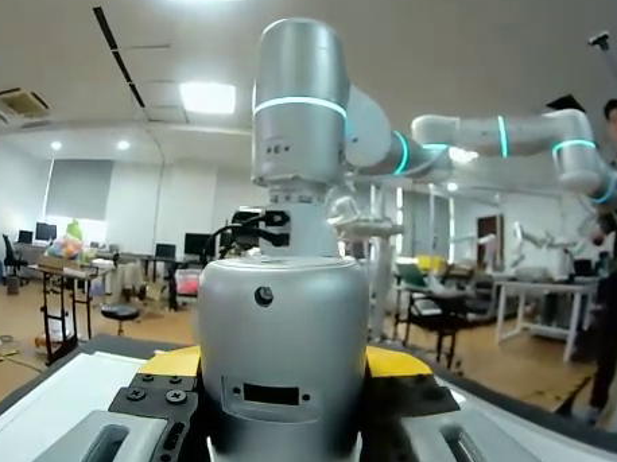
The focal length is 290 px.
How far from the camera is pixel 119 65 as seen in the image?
1935 mm

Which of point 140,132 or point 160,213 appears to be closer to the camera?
point 140,132

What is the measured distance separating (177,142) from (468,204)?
506.3 centimetres

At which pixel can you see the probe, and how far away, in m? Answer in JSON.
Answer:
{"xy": [283, 379], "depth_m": 0.067}

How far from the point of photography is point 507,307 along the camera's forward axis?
3650mm

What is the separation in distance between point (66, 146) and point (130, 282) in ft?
9.178

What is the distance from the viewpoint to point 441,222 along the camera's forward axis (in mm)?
4621

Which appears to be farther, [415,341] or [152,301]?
[152,301]

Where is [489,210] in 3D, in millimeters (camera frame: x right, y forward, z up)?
(3426, 4600, 364)

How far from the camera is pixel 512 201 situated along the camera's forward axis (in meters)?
4.325

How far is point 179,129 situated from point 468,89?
3.577m

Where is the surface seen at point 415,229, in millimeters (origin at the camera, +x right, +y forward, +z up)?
(1849, 4688, 19)

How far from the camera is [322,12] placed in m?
1.615

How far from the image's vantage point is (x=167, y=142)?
376.6cm

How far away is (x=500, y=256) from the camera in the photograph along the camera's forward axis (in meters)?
4.529

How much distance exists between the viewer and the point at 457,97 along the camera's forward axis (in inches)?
99.52

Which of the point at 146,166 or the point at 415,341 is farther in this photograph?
the point at 146,166

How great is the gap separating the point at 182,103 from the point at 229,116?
651mm
